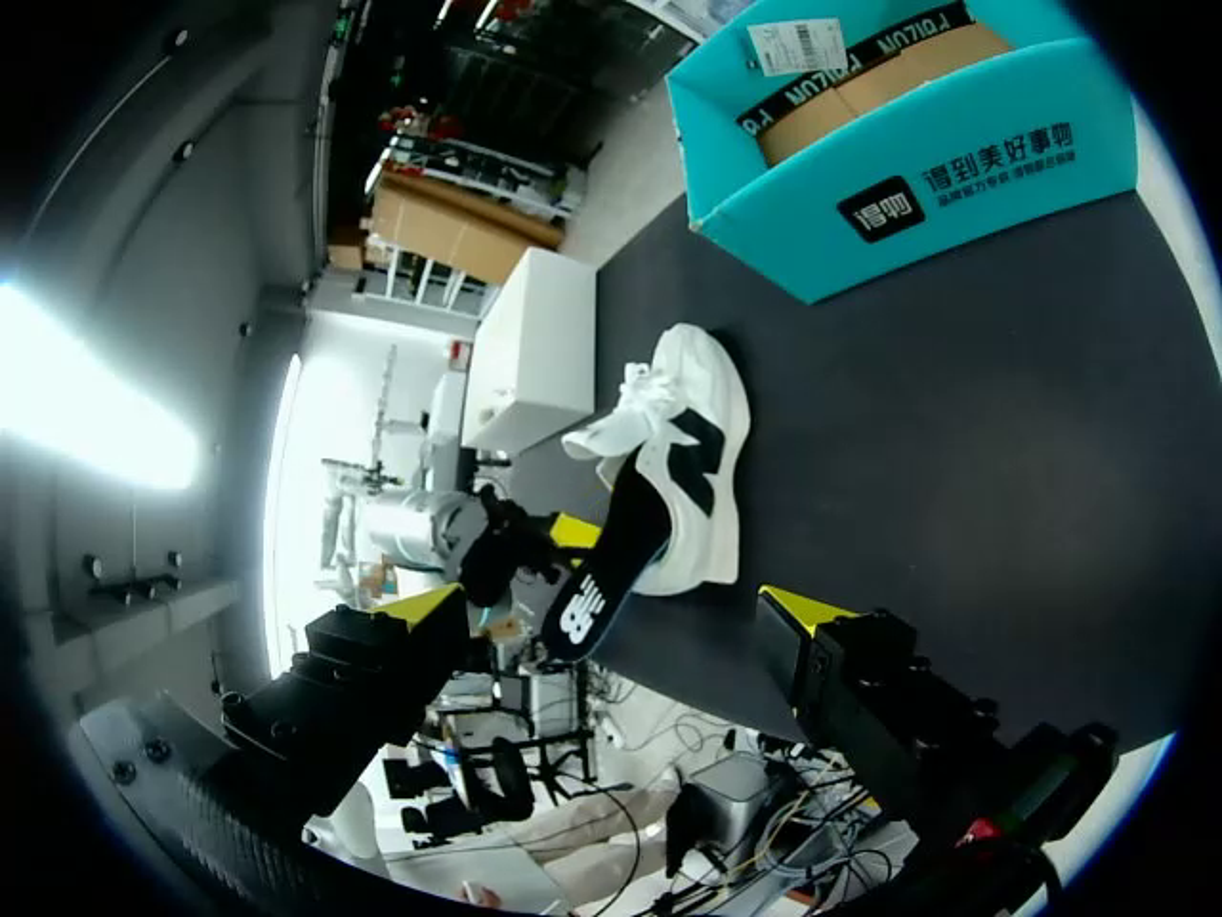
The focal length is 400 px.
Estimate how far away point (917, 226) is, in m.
0.201
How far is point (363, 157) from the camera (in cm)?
307.2
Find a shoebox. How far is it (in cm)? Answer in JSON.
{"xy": [799, 167], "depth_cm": 18.5}
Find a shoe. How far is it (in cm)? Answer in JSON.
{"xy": [680, 411], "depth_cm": 39.0}
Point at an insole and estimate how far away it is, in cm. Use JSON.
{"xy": [634, 535], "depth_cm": 34.8}
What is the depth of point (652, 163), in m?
2.129
